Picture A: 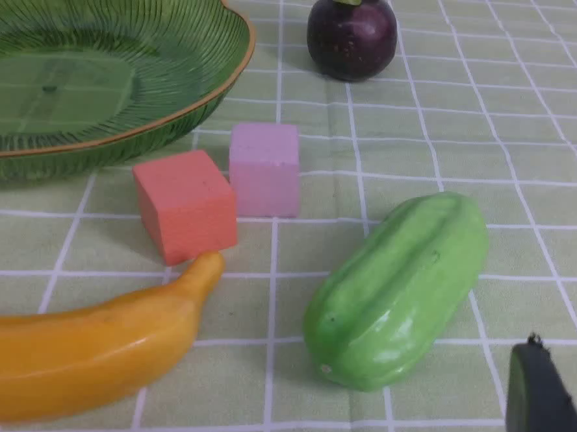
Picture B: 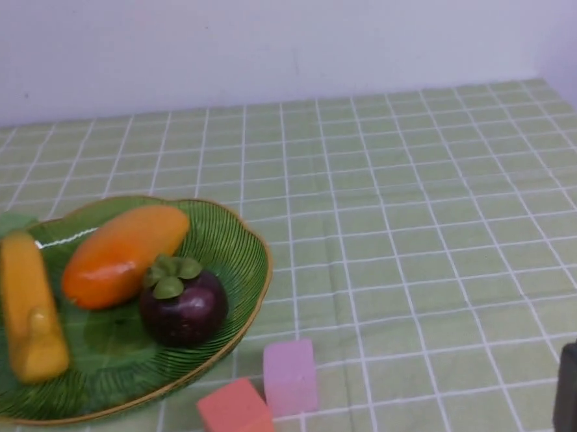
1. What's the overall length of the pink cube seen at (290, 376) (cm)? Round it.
5 cm
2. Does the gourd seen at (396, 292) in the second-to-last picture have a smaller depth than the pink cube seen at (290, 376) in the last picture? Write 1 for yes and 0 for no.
1
